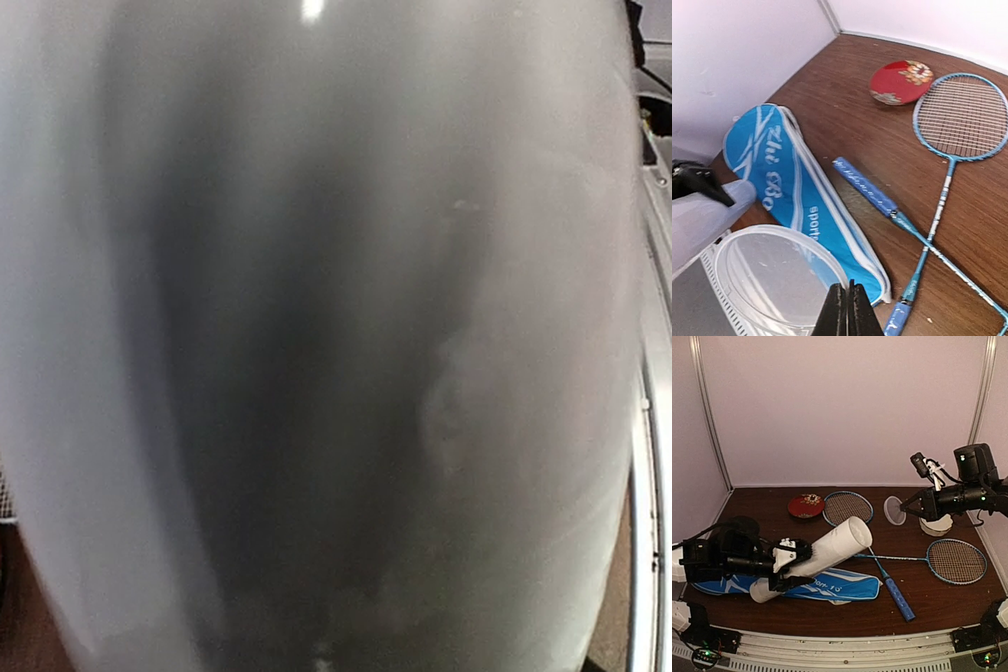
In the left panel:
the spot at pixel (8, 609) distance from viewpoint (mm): 313
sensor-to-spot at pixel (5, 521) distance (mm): 363
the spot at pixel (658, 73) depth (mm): 455
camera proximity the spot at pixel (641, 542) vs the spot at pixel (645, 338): spot at pixel (641, 542)
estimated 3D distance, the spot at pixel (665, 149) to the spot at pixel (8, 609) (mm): 753
